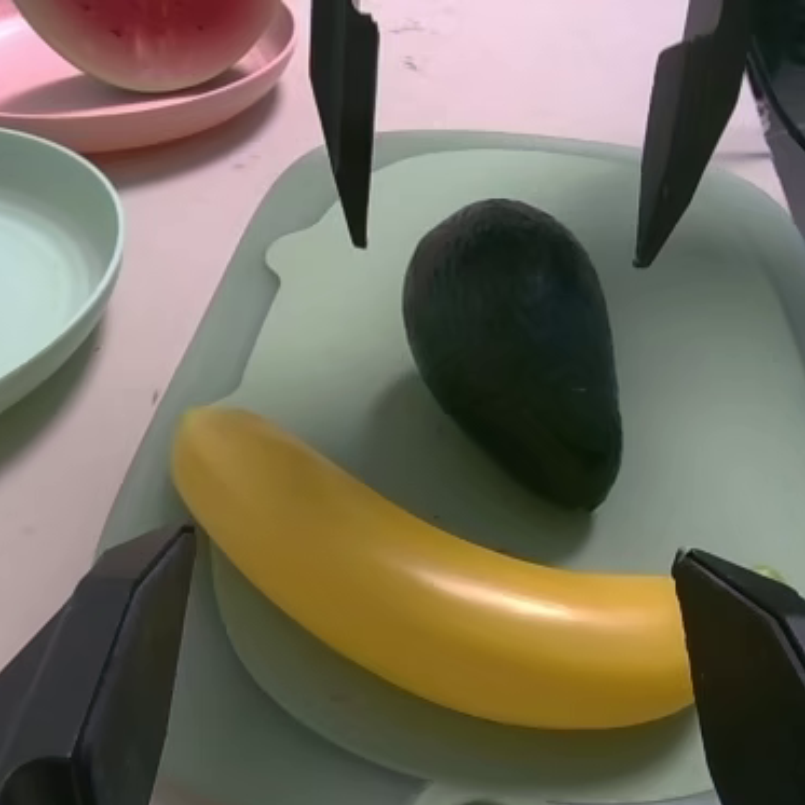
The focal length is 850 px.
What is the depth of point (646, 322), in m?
0.300
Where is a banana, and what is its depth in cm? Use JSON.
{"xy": [497, 637], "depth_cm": 18.0}
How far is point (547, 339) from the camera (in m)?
0.219
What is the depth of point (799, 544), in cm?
23.3
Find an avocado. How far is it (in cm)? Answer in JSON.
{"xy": [506, 322], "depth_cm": 22.1}
